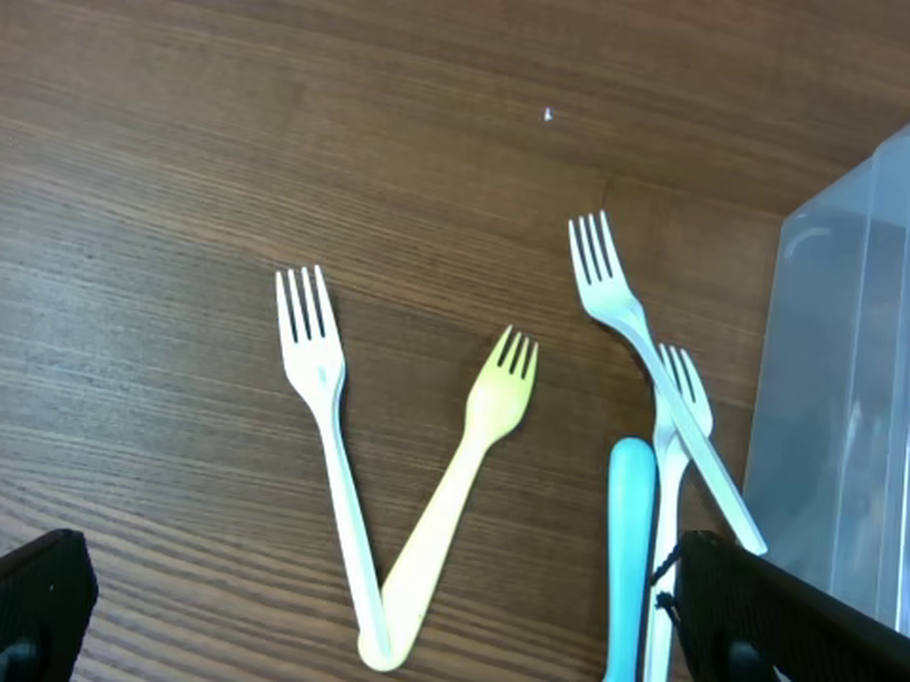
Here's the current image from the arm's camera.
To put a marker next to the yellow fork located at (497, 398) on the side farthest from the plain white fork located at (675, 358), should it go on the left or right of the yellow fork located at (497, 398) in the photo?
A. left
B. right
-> A
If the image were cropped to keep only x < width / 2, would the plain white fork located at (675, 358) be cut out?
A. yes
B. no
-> A
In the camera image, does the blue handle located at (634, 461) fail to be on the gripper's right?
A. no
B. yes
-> A
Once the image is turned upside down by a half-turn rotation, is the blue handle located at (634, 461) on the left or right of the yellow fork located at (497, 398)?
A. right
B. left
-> B
